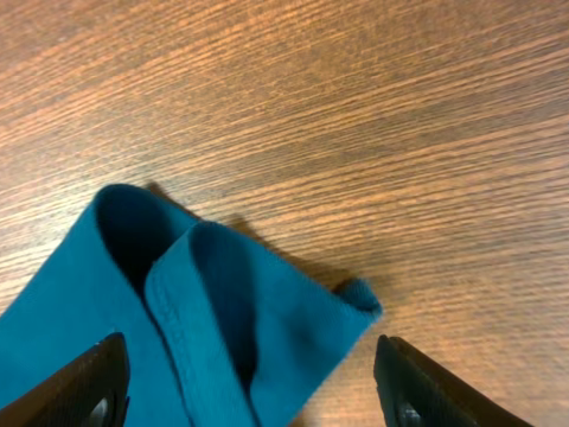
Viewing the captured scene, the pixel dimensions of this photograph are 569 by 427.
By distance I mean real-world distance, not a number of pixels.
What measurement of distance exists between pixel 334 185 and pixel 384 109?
0.03 m

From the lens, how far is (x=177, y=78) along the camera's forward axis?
0.16 metres

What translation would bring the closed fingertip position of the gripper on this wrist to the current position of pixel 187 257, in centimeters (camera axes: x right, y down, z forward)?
(-2.8, -1.9, 4.0)

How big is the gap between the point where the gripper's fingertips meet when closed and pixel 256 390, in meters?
0.05

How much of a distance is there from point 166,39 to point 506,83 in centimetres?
13.3

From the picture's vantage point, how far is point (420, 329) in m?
0.14

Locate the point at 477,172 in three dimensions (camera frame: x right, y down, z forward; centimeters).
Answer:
(6.6, -1.4, 13.5)

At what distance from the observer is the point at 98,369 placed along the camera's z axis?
74mm

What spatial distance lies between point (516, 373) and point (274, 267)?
8.8cm

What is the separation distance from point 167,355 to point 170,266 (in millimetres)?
36

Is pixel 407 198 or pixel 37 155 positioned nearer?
pixel 407 198

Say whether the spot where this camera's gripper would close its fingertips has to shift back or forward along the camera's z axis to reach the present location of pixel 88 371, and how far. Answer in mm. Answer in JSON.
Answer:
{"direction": "back", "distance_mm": 25}

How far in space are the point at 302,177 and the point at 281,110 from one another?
28 millimetres

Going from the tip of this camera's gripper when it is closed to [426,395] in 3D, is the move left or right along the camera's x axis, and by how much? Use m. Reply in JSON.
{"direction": "right", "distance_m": 0.032}

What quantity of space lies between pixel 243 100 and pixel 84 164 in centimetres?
8.1

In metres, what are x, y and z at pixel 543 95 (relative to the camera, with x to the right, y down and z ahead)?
(0.085, -0.039, 0.131)

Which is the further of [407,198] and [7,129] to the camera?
[7,129]

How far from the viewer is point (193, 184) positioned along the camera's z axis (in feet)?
0.52

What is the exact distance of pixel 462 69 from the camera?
0.447 feet

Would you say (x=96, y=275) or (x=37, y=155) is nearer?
(x=96, y=275)

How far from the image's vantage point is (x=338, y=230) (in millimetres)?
145

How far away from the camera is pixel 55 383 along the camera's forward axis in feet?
0.21

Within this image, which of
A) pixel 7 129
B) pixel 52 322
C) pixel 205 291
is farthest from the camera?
pixel 7 129

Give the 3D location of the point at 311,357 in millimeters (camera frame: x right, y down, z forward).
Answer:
(9, 51, 138)

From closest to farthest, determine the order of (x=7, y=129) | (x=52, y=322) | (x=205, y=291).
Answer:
(x=205, y=291)
(x=52, y=322)
(x=7, y=129)

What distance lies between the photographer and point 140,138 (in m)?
0.17

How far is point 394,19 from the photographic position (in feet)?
0.47
